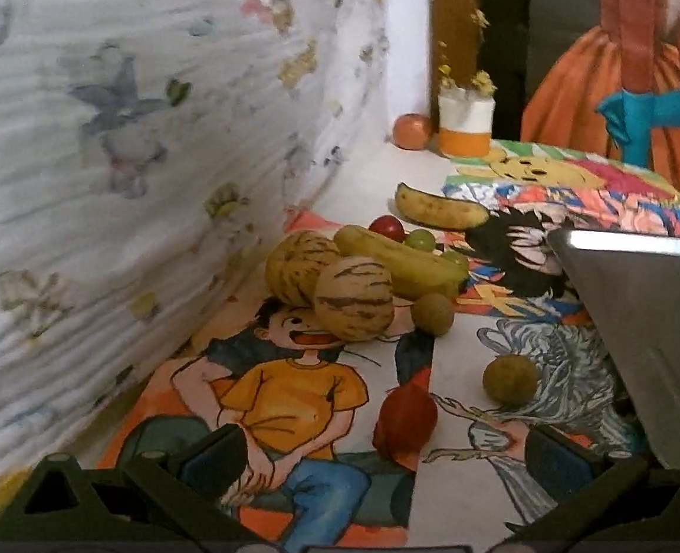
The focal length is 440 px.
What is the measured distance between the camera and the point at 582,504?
63mm

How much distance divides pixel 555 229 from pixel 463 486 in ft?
0.968

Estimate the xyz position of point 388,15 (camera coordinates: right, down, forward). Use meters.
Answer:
(0.070, -0.441, 0.638)

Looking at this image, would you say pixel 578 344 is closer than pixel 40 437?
No

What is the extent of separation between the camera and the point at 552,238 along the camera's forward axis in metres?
0.367

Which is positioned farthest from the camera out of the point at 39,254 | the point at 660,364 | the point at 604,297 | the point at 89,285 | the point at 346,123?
the point at 346,123

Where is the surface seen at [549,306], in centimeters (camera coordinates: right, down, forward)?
(15.1, 1.9, 29.2)

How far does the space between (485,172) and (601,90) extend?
1.492 feet

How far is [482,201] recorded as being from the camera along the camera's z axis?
1.553ft

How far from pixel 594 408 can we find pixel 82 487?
0.773ft

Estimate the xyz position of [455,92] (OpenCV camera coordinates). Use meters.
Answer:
(0.160, -0.272, 0.584)

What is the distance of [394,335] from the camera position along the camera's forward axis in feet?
0.906

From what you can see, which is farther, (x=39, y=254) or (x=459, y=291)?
(x=459, y=291)

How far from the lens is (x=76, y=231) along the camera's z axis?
6.20 inches

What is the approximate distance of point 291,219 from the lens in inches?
14.37

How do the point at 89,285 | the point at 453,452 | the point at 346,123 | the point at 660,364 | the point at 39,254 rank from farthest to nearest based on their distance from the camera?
the point at 346,123 > the point at 660,364 > the point at 453,452 > the point at 89,285 > the point at 39,254

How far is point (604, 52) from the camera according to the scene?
69.6cm

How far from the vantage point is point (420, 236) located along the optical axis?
356 millimetres

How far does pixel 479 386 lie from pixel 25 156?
24.1cm

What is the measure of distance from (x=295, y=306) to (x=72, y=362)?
154 millimetres

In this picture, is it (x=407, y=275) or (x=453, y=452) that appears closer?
(x=453, y=452)

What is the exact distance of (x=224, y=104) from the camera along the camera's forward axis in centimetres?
23.6

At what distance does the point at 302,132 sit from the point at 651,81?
0.810 metres
